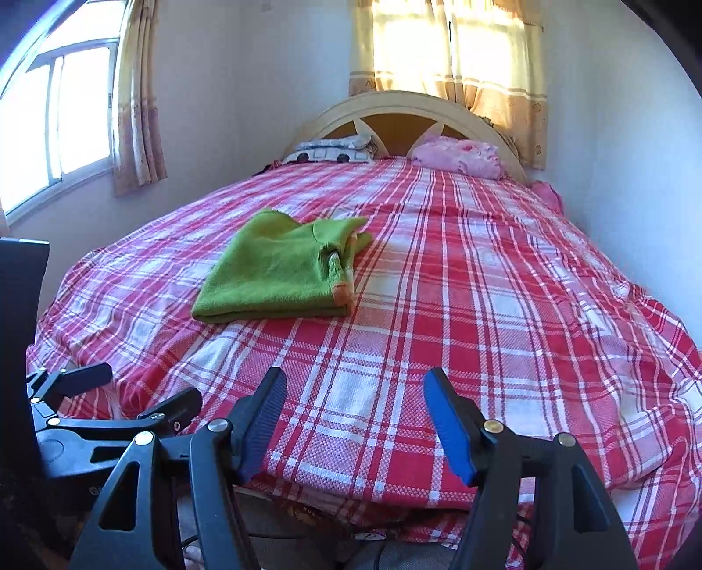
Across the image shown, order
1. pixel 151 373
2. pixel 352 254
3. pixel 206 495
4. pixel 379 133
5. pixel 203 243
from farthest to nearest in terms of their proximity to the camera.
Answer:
pixel 379 133 > pixel 203 243 > pixel 352 254 > pixel 151 373 > pixel 206 495

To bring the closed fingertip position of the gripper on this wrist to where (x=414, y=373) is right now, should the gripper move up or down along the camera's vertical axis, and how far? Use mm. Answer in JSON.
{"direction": "down", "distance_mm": 32}

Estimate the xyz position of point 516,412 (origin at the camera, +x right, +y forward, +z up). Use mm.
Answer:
(150, 199, -102)

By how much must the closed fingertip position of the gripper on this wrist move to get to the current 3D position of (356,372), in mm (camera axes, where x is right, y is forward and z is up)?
(2, 123, -30)

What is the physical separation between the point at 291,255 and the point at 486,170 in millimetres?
1390

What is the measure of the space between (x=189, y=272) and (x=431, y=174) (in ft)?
3.921

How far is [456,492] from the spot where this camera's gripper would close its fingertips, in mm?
128

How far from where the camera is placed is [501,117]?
1.392m

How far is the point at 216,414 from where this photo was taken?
214 mm

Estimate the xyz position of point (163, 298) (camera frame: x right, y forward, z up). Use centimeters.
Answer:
(-30.4, 35.5, 0.5)

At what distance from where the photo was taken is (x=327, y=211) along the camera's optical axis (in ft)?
2.109

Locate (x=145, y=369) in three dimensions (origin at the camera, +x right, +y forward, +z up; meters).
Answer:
(-0.254, 0.249, -0.082)

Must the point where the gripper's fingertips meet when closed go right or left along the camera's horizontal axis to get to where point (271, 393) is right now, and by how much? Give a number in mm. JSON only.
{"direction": "left", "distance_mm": 33}

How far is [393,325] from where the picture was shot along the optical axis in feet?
0.972

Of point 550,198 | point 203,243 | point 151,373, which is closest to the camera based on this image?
point 151,373

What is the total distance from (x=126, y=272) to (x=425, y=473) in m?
0.652

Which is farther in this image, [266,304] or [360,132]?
[360,132]

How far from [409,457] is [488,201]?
2.971 ft

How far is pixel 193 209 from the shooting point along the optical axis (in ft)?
2.655

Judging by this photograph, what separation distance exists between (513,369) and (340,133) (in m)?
2.070

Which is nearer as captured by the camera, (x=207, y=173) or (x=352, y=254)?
(x=352, y=254)

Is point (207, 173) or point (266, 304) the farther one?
point (207, 173)

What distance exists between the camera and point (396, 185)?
93.2 cm

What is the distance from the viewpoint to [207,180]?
5.778ft

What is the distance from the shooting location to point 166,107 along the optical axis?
1.141m

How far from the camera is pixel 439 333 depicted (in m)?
0.283

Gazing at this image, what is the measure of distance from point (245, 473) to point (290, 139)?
2.398 m
